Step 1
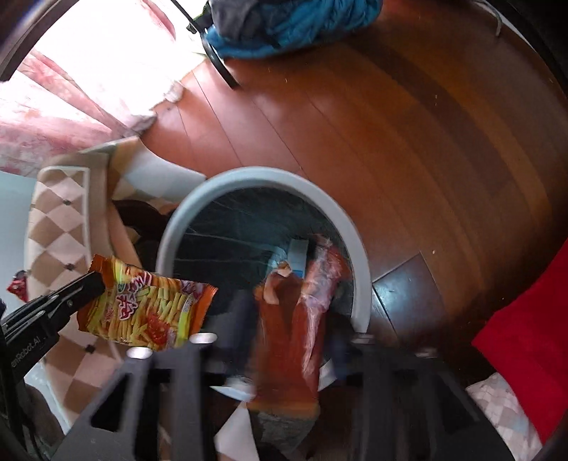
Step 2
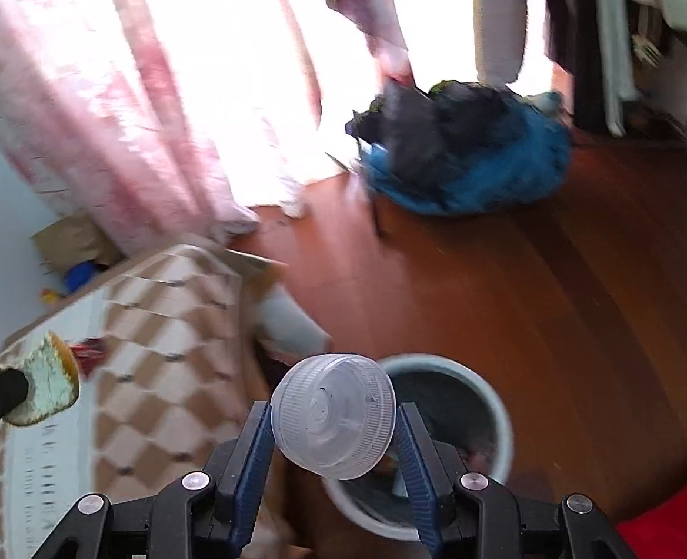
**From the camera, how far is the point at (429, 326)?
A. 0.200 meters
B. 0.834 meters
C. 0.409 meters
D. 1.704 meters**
B

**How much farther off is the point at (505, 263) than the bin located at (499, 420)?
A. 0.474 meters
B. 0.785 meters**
A

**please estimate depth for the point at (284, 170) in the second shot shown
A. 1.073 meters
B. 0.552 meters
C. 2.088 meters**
A

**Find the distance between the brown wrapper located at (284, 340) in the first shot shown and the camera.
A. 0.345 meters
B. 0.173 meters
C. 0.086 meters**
C

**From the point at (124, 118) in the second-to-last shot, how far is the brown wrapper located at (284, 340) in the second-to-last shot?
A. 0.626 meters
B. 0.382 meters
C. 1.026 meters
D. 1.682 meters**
C

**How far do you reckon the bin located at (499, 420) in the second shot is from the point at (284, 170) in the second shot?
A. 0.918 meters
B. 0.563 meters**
A

